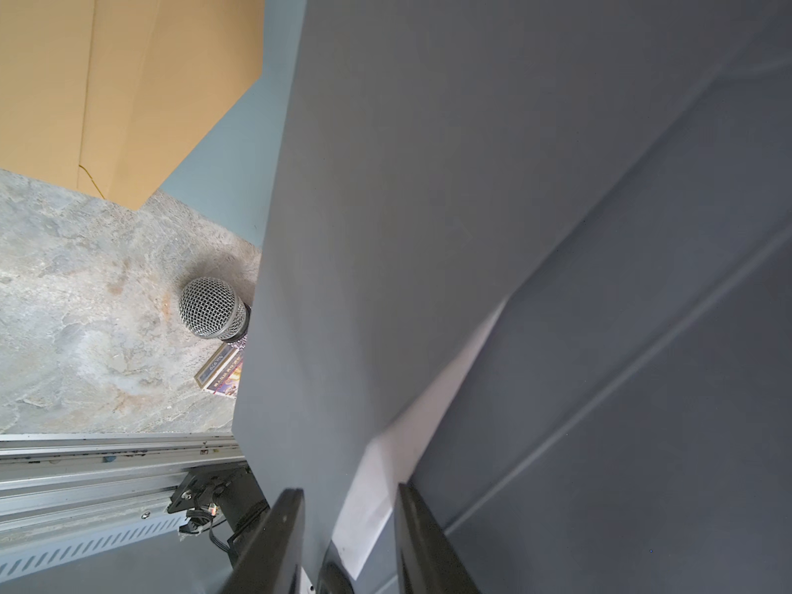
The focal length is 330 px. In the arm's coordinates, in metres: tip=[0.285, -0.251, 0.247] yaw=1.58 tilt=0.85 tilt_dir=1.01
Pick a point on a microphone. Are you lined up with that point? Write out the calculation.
Microphone: at (215, 314)
Spot straight below the gripper: (88, 177)
Offset right in the image ≈ 0.024 m
Offset up in the image ≈ -0.105 m
Image right, in the arm's axes = (cos(yaw), sin(yaw)) = (cos(1.58), sin(1.58)) = (-0.009, 1.000)
Image up, in the arm's axes = (-sin(yaw), cos(yaw)) = (-1.000, -0.009)
Move = offset right × image right + offset up × image up = 0.024 × (-0.009, 1.000) + (-0.105) × (-1.000, -0.009) = (0.105, 0.025) m
Goal = tip + move = (0.285, -0.251) + (0.105, 0.025) = (0.390, -0.226) m
Distance to move = √(0.105² + 0.025²) = 0.108 m
Lined up (within 0.02 m)? 0.108 ≥ 0.02, so no
